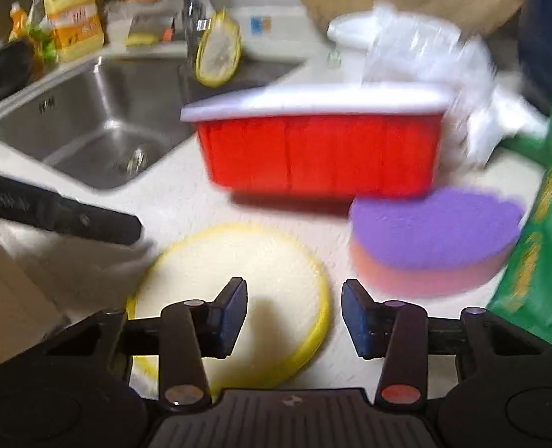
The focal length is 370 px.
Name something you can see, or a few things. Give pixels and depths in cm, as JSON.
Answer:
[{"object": "yellow bottle", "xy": [72, 15], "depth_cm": 74.7}, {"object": "sink", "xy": [89, 122], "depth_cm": 84.4}]

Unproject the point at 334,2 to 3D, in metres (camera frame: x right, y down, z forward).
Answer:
(0.087, -0.340, 0.489)

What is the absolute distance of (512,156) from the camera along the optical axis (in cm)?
28.0

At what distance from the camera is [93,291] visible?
0.221 metres

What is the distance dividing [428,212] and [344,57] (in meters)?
0.231

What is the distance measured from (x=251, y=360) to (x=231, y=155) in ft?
0.393

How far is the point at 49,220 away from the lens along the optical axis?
18.5 centimetres

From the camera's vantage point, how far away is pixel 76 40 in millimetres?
793

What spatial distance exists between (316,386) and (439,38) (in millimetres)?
244

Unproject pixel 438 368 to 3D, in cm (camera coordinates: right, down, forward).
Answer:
(7.1, 6.5, 14.4)

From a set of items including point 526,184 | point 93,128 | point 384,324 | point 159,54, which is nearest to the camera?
point 384,324

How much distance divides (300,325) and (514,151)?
9.89 inches

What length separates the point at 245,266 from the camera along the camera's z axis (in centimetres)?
21.0

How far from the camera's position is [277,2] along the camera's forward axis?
0.599 m

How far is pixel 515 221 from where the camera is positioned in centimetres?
18.4

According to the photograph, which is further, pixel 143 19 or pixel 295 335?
pixel 143 19

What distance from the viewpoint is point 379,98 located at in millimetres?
170

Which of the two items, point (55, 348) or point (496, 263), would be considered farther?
point (496, 263)
